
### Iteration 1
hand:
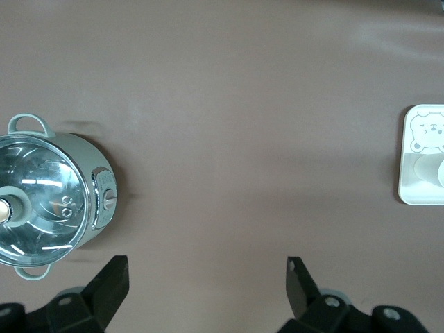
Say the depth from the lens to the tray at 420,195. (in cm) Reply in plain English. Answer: Maybe 59.8 cm.
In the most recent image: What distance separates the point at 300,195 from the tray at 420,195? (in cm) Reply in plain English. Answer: Approximately 26.8 cm.
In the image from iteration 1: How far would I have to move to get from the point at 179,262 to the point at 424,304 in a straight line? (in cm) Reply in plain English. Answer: Just about 58.9 cm.

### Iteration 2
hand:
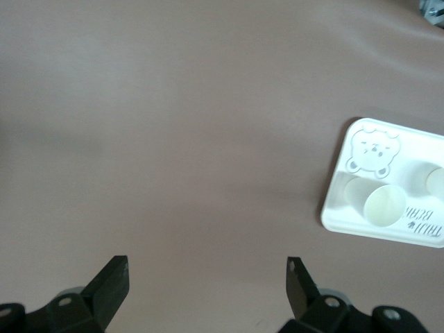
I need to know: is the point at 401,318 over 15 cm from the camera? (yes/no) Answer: no

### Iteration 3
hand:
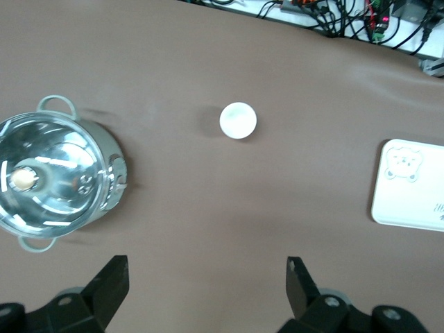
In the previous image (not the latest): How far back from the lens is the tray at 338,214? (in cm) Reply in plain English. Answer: Estimated at 52.1 cm.
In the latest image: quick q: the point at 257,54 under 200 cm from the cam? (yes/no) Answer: yes
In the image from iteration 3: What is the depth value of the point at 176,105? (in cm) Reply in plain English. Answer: Estimated at 64.8 cm.
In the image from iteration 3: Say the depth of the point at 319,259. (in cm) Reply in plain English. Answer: Roughly 69.8 cm from the viewpoint.
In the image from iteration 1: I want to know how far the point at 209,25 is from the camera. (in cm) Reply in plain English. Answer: I'd estimate 56.5 cm.
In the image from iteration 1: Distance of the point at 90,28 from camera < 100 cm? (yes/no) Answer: yes
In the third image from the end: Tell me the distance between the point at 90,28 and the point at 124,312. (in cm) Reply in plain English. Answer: Best guess: 65.1 cm.
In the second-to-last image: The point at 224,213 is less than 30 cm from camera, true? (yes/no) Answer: no
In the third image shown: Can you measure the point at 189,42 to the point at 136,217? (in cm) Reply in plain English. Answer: Around 44.4 cm.
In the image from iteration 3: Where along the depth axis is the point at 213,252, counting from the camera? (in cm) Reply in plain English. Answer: Approximately 67.7 cm.
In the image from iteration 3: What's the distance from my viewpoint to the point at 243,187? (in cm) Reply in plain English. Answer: Depth: 67.2 cm.
